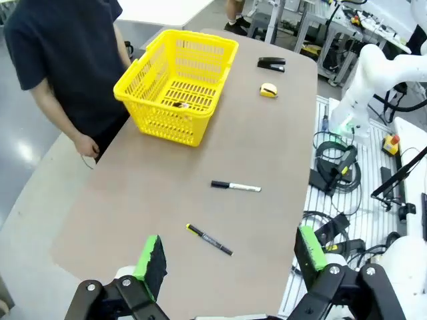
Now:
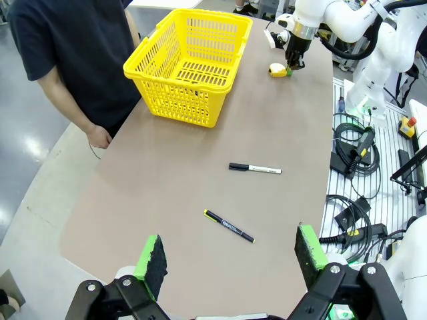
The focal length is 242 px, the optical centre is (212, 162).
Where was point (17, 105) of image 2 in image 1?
[11, 110]
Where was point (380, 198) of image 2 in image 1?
[360, 214]
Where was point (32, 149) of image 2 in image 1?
[24, 155]
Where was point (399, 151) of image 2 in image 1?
[382, 168]
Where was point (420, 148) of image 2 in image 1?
[403, 165]
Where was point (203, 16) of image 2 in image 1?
[191, 38]
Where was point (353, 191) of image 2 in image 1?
[333, 207]
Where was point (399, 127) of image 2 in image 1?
[382, 145]
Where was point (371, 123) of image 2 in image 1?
[354, 141]
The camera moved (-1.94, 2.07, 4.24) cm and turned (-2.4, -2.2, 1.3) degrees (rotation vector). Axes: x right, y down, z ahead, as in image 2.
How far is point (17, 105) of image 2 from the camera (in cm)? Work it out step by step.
Same point in image 1: (11, 110)
Lens distortion: too large to triangulate
Estimated depth: about 190.1 cm
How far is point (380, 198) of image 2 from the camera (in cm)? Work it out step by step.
Same point in image 1: (360, 214)
Lens distortion: too large to triangulate
Estimated depth: about 73.7 cm
